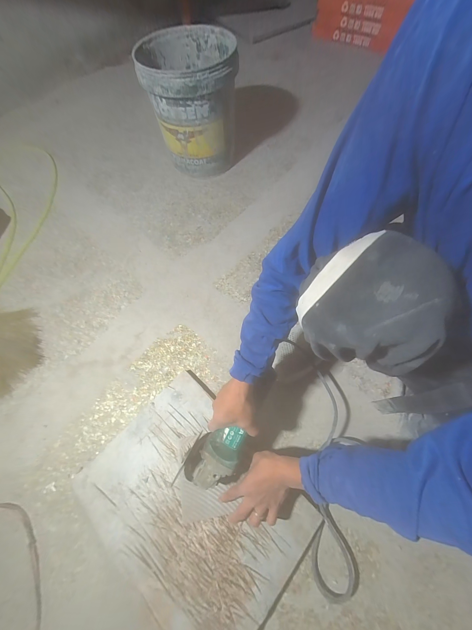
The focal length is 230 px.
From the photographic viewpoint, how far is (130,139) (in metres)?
0.96

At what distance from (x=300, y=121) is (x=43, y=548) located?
172.5 centimetres

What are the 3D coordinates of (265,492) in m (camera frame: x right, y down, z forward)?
(0.052, 0.313, 0.403)

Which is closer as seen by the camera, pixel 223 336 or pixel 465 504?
pixel 465 504

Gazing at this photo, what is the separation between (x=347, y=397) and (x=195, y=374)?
385mm

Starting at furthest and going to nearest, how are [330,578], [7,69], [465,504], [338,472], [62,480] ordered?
[7,69]
[62,480]
[330,578]
[338,472]
[465,504]

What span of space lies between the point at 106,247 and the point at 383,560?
1.07m

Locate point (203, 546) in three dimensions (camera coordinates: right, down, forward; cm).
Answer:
(-6.3, 44.5, 43.9)

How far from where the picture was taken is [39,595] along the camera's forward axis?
1.432ft

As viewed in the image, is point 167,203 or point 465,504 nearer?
point 465,504

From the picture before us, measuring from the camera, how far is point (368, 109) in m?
0.19

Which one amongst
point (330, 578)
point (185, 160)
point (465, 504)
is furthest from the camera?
point (185, 160)

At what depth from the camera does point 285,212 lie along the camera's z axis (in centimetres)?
82.7

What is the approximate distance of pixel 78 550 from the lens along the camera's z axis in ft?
1.52

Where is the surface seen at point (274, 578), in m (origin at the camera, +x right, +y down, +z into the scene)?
(0.069, 0.472, 0.411)

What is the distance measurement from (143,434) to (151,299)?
36.4cm

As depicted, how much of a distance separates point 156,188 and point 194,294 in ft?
1.65

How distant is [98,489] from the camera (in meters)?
0.49

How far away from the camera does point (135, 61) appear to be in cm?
62.7

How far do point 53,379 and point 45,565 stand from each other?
378 millimetres

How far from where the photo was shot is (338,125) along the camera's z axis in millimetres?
1093

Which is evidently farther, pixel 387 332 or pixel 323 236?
pixel 323 236

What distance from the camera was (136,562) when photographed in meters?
0.43
